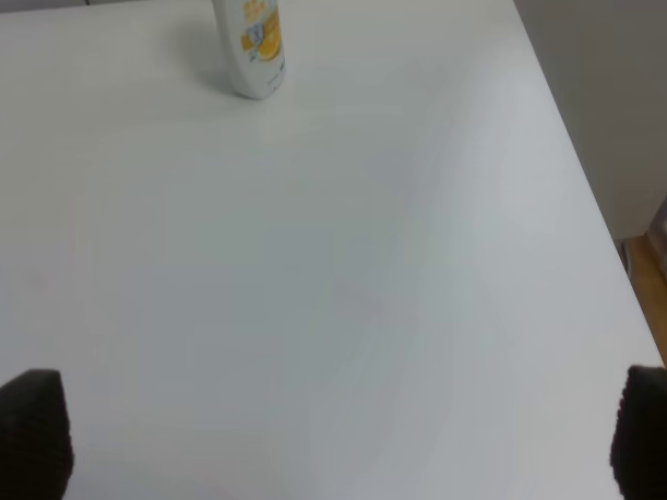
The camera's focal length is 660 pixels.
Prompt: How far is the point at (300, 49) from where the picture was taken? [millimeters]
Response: Its depth is about 597 mm.

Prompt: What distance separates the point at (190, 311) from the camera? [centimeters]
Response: Somewhere near 43.1 cm.

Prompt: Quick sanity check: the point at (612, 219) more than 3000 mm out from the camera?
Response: No.

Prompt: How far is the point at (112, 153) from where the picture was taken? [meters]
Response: I'd say 0.518 m.

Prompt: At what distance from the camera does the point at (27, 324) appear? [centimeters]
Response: Roughly 42.6 cm.

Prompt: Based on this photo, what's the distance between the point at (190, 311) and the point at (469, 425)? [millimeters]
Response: Around 187 mm, point to point.

